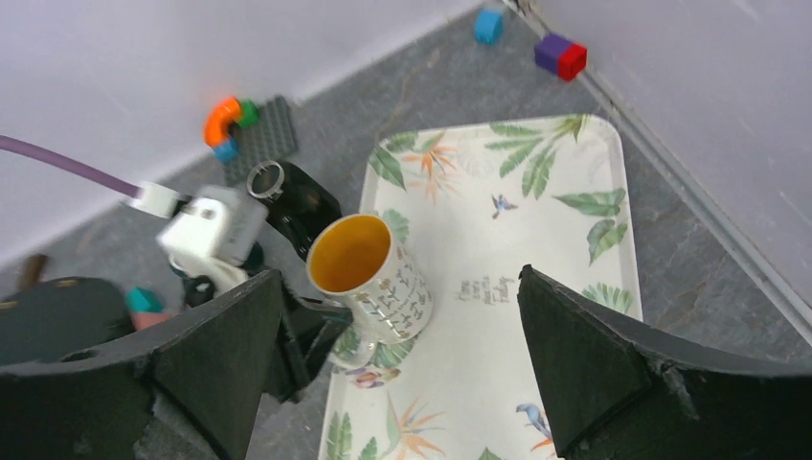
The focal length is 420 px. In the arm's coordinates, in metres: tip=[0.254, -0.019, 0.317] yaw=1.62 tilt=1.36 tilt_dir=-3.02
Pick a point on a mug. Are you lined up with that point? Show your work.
Mug: at (376, 283)
Spot straight below the gripper: (503, 377)
Gap right in the image ≈ -0.082 m
Gap up in the image ≈ 0.064 m
Image right, in the arm's axes = (cos(yaw), sin(yaw)) = (cos(1.62), sin(1.62)) = (-0.049, 0.999)
Image up, in the arm's axes = (-sin(yaw), cos(yaw)) = (-0.999, -0.049)
Move = gap right * image right + gap up * image up = -0.082 * (-0.049, 0.999) + 0.064 * (-0.999, -0.049) = (-0.060, -0.085) m
Target = tip + move = (0.254, -0.019) + (-0.060, -0.085) = (0.194, -0.104) m
Distance to move = sqrt((-0.060)^2 + (-0.085)^2) = 0.104 m
Lined up (within 0.02 m)? 0.104 >= 0.02, so no
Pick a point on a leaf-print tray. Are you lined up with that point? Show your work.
Leaf-print tray: at (497, 195)
Spot straight below the gripper: (503, 377)
Gap right in the image ≈ 0.015 m
Gap up in the image ≈ 0.204 m
Image right, in the arm's axes = (cos(yaw), sin(yaw)) = (cos(1.62), sin(1.62)) = (-0.049, 0.999)
Image up, in the arm's axes = (-sin(yaw), cos(yaw)) = (-0.999, -0.049)
Move = gap right * image right + gap up * image up = 0.015 * (-0.049, 0.999) + 0.204 * (-0.999, -0.049) = (-0.205, 0.005) m
Target = tip + move = (0.254, -0.019) + (-0.205, 0.005) = (0.049, -0.014) m
Distance to move = sqrt((-0.205)^2 + 0.005^2) = 0.205 m
Lined up (within 0.02 m)? 0.205 >= 0.02, so no
